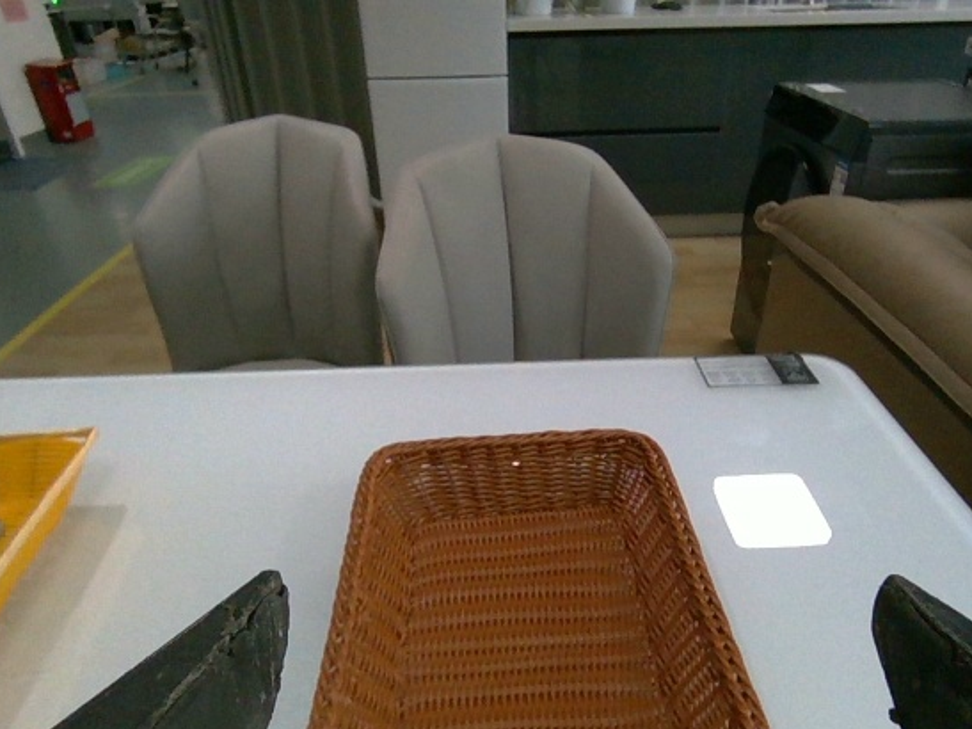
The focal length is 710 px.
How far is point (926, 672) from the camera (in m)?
0.087
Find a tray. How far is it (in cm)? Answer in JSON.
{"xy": [532, 683], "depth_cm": 46.6}
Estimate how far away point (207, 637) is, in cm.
8.1
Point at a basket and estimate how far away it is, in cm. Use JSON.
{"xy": [27, 475], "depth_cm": 63.0}
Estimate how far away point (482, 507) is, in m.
0.605
